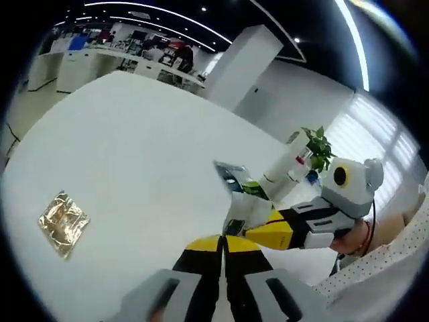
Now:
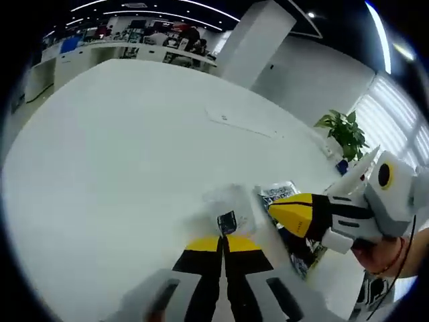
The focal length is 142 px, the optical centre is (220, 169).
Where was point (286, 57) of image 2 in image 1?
[270, 80]
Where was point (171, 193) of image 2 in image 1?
[167, 150]
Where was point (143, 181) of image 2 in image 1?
[153, 143]
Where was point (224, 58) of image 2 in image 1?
[213, 79]
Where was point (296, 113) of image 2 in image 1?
[276, 134]
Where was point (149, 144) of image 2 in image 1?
[156, 130]
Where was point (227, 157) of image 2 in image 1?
[199, 144]
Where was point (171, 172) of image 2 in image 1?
[167, 143]
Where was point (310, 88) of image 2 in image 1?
[290, 110]
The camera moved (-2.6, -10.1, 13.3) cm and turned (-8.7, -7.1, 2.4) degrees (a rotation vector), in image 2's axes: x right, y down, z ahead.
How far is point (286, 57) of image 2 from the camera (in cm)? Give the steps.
Same point in image 1: (270, 80)
Lens distortion: too large to triangulate
Estimated depth: about 218.3 cm
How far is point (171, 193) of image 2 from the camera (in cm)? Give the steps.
Same point in image 1: (167, 150)
Lens distortion: small
Corrected for the turn = (167, 150) rotated by (8.7, 7.1, -2.4) degrees = (184, 130)
Shift in y = 130 - 193 = -63 px
Pixels from centre = 130 - 169 = -39 px
Depth = (focal length * move down - pixels from centre * move ahead) / shift = (142 * (-10.1) - (-39) * 13.3) / (-63) = (-1434.2 - (-518.7)) / (-63) = -915.5 / (-63) = 14.5 cm
